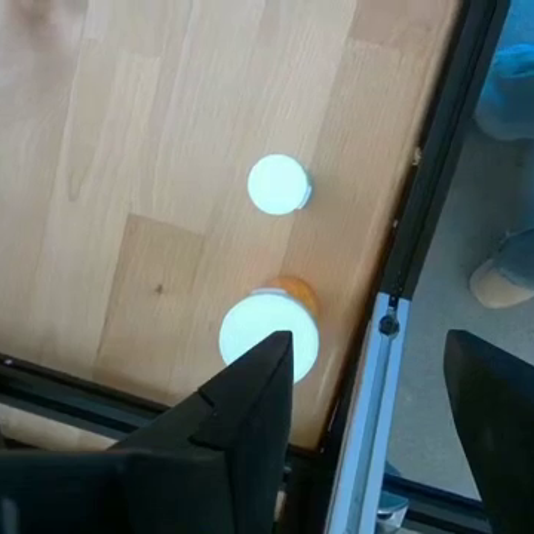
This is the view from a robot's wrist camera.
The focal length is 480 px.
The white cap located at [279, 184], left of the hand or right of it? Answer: left
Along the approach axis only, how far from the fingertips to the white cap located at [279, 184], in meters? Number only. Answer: 0.114
